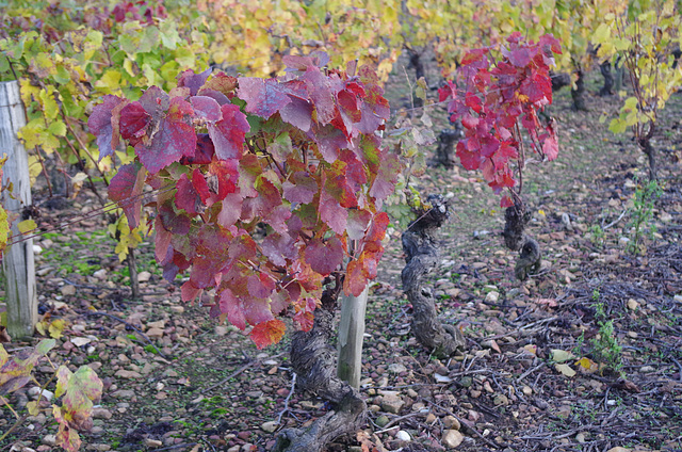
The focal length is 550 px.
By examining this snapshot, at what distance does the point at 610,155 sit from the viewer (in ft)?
17.5

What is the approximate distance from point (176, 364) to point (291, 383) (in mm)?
589

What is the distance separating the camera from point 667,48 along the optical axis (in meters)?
4.32

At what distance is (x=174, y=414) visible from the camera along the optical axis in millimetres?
2221

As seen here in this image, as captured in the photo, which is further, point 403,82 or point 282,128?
point 403,82

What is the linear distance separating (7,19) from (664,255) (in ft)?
14.5

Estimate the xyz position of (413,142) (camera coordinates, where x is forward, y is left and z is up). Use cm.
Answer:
(210, -28, 32)

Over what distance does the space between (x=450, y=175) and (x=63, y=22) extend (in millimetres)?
3373

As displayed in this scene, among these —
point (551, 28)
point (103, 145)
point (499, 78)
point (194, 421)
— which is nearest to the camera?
point (103, 145)

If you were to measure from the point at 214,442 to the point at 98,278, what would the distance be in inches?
67.2

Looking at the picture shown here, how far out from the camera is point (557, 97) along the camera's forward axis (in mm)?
7543

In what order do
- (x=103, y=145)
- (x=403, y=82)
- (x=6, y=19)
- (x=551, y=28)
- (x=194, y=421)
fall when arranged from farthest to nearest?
(x=403, y=82) → (x=551, y=28) → (x=6, y=19) → (x=194, y=421) → (x=103, y=145)

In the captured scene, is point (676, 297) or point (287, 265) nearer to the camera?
point (287, 265)

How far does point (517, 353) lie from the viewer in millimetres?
2533

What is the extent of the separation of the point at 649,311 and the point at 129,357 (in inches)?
99.9

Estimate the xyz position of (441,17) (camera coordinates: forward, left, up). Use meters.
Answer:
(5.85, -1.07, 2.22)

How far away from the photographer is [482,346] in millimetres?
2592

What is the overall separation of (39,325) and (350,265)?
5.74 ft

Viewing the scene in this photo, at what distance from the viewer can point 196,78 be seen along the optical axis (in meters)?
1.41

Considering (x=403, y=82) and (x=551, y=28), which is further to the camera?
(x=403, y=82)

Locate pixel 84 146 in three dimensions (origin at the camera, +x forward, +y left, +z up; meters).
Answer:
(2.89, 1.35, 0.42)

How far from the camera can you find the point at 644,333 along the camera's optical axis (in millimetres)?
2590

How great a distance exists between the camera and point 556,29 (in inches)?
205
